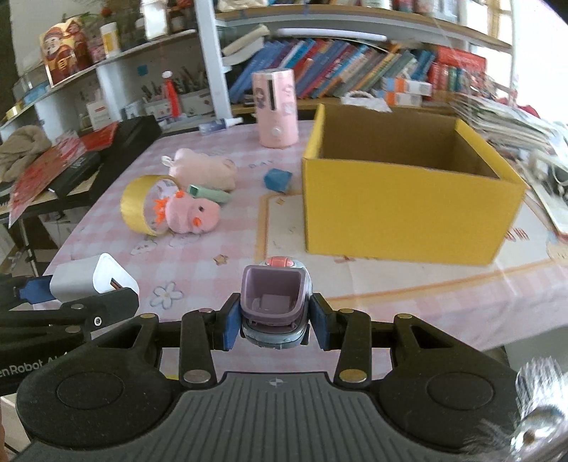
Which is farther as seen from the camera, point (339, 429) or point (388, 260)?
point (388, 260)

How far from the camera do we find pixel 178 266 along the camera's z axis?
1.005ft

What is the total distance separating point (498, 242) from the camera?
0.728 ft

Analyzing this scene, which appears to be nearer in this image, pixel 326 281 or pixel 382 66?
pixel 326 281

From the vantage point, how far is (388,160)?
406 mm

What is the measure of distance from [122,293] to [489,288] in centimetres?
34.7

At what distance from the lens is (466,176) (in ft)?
0.617

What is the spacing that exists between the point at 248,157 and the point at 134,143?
13.78 inches

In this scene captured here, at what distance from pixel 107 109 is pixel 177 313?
2.807 feet

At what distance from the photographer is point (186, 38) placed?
0.683m

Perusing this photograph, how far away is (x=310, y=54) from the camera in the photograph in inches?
24.42

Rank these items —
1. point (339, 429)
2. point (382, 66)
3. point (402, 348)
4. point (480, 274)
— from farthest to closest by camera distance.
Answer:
1. point (382, 66)
2. point (480, 274)
3. point (402, 348)
4. point (339, 429)

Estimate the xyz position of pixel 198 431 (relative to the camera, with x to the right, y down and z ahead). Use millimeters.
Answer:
(-14, 37, 38)

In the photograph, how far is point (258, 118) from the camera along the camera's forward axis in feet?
1.688

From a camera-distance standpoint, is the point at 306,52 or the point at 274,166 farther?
the point at 306,52

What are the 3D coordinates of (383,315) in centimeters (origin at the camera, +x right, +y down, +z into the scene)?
(10.5, 7.6, 23.1)

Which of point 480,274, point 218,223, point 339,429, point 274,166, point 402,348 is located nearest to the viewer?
point 339,429

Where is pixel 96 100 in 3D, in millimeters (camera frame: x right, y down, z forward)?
(-659, -501, 726)

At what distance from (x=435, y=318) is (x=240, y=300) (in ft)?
0.694

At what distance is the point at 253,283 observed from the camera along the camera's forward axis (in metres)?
0.133

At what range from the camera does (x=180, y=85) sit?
77.2cm

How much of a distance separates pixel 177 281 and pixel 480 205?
1.104 feet

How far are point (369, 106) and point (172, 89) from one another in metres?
0.531
